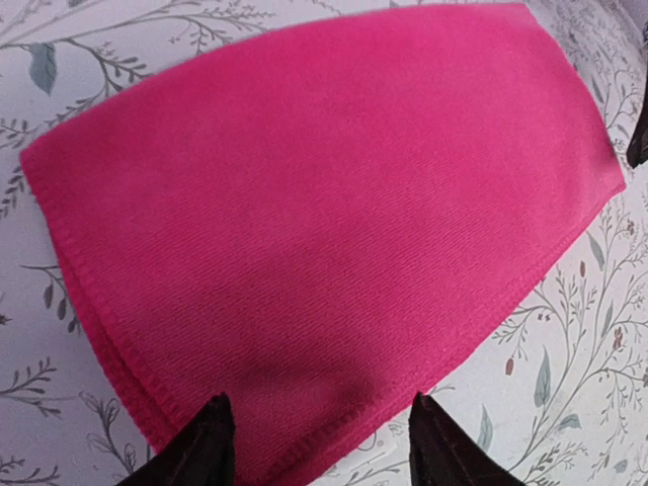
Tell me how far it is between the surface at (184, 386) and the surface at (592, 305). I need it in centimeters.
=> 21.9 cm
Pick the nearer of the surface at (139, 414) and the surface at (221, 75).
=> The surface at (139, 414)
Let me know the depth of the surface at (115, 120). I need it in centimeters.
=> 10.4 cm
